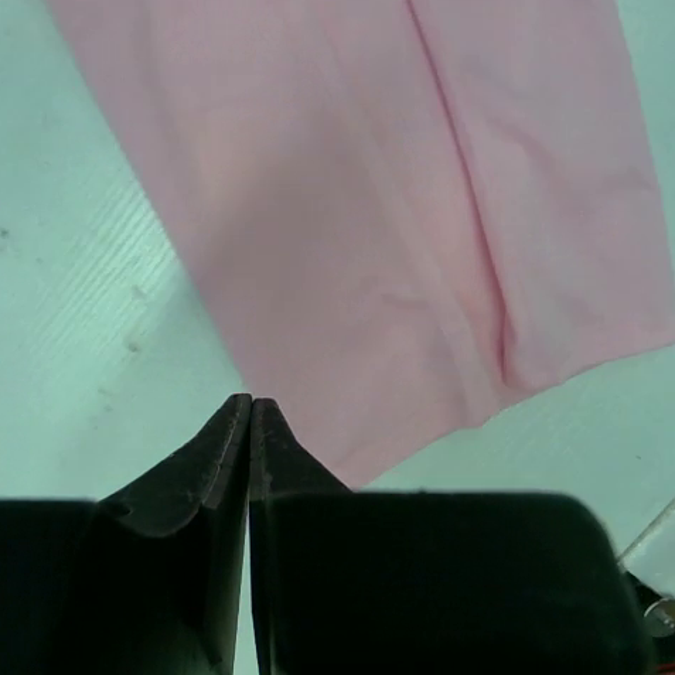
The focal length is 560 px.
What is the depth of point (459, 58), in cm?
26.9
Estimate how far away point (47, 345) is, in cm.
29.2
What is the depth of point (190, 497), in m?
0.080
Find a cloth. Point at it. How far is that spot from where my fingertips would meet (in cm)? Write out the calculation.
Where the fingertips would meet: at (252, 407), depth ≈ 14.9 cm
Cloth: at (402, 190), depth ≈ 28.5 cm
Forward = object depth − fingertip depth = 28.5 − 14.9 = 13.6 cm
Right of the fingertips ≈ 7.2 cm
Down from the fingertips ≈ -9.6 cm
Distance = √(forward² + right² + down²) = √(13.6² + 7.2² + (-9.6)²) = 18.1 cm
